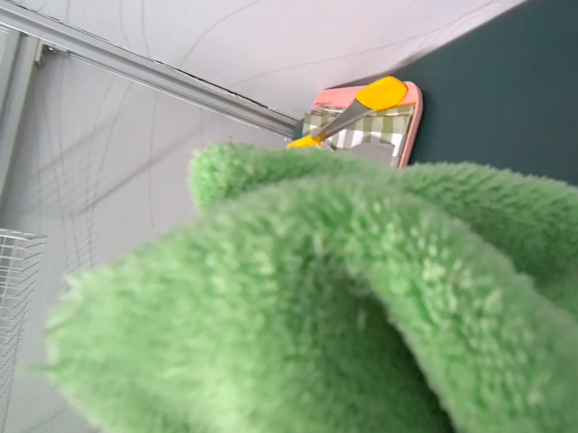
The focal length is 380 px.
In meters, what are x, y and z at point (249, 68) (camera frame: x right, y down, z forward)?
(-0.052, -0.215, 0.657)

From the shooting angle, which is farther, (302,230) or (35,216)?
(35,216)

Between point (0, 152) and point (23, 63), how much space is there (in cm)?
11.9

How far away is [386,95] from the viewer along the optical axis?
458 mm

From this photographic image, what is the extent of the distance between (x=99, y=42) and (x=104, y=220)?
250 millimetres

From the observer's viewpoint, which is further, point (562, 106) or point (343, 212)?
point (562, 106)

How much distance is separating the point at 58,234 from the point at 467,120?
0.622m

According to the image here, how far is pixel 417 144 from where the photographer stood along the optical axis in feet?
1.377

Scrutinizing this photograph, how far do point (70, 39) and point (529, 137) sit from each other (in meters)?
0.654

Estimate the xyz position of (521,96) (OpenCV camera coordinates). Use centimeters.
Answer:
(20.2, -10.0, 29.9)

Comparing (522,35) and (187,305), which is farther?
(522,35)

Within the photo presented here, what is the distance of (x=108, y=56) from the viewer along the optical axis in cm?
69.5

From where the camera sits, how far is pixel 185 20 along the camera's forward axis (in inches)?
22.52

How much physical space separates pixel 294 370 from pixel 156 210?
717mm

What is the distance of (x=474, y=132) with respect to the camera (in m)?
0.341

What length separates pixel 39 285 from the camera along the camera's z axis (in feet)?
2.211

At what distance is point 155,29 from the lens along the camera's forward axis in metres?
0.615

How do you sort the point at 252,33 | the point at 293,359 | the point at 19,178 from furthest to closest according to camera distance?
1. the point at 19,178
2. the point at 252,33
3. the point at 293,359

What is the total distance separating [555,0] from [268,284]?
0.376 m

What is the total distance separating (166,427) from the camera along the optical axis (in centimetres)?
6.5

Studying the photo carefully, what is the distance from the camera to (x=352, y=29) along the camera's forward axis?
0.479 m

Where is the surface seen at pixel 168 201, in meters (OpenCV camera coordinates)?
(-0.197, -0.021, 0.746)

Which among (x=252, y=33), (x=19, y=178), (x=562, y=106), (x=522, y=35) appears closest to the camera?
(x=562, y=106)
